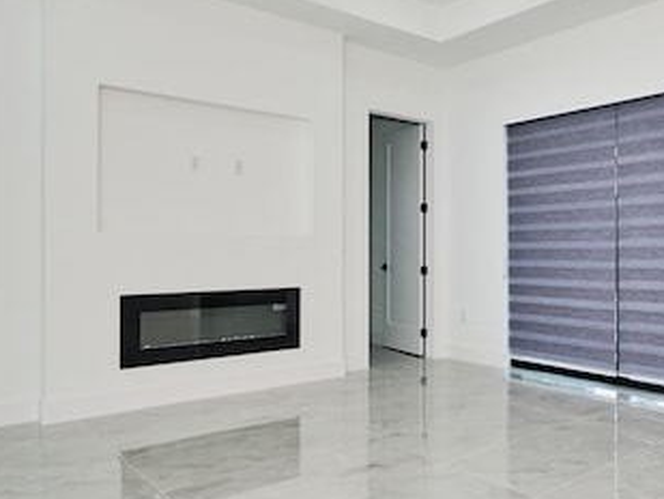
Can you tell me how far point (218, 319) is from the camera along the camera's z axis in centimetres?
548

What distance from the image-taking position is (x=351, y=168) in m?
6.26

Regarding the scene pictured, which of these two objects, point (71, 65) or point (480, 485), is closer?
point (480, 485)

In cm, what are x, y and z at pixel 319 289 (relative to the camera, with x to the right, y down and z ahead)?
(-7, 38, 593)

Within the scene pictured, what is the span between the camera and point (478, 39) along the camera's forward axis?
5.86 meters

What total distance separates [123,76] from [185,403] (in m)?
2.59

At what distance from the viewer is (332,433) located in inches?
161

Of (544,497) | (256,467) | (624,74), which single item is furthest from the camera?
(624,74)

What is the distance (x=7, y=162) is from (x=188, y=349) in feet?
6.08

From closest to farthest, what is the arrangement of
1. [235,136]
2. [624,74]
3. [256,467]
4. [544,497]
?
[544,497] → [256,467] → [624,74] → [235,136]

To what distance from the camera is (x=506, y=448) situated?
3.54 meters

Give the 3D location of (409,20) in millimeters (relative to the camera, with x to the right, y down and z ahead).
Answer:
(779, -2201, 5814)

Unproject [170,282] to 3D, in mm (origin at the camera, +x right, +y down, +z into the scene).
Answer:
(-1231, 275, 5298)

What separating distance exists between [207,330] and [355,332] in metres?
1.51

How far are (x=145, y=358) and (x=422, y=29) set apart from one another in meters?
3.86

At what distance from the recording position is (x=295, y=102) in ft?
19.2

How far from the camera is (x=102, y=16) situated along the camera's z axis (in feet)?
16.6

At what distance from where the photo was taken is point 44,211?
4.89 metres

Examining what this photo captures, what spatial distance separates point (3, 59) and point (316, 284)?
9.50ft

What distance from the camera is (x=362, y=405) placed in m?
4.80

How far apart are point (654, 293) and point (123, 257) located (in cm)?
426

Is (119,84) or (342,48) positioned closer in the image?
(119,84)

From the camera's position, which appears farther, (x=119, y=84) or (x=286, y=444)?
(x=119, y=84)
